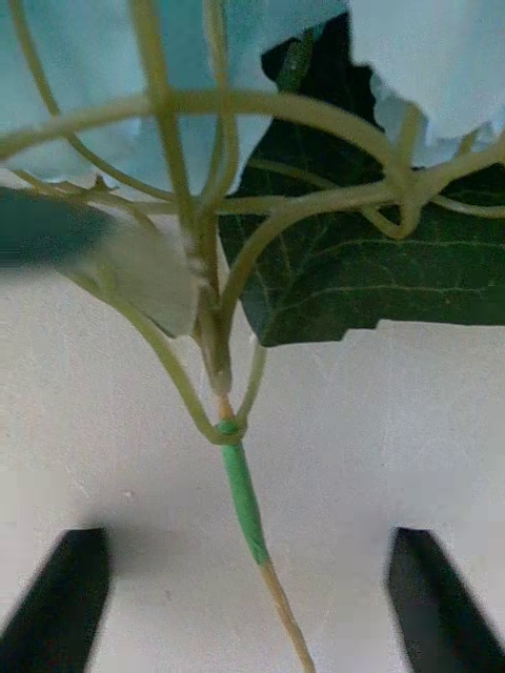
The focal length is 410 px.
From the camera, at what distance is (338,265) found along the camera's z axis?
0.094 meters

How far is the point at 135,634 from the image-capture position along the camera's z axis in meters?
0.110

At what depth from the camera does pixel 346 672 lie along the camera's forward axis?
11.9cm

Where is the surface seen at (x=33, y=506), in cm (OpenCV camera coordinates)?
(-5.2, 4.1, 9.9)

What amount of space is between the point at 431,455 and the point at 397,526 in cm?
2.2

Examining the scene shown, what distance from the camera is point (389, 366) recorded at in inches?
3.84

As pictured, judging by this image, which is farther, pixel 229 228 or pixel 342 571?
pixel 342 571

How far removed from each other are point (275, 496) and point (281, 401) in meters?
0.026

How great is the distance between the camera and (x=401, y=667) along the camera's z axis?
120 mm

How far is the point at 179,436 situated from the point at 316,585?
5.7 centimetres

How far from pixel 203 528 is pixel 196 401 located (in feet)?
0.114

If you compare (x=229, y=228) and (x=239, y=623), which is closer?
(x=229, y=228)

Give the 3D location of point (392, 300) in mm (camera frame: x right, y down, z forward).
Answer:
(33, -8, 95)

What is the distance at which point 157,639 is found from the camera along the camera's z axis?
4.36 inches

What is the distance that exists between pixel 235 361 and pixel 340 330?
2.5 centimetres

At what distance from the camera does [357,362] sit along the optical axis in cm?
9.7

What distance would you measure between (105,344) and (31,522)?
1.95 inches

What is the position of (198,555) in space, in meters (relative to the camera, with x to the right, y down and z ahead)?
(-0.013, 0.057, 0.106)

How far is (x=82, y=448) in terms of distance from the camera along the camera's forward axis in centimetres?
9.6

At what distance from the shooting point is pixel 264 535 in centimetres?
10.6
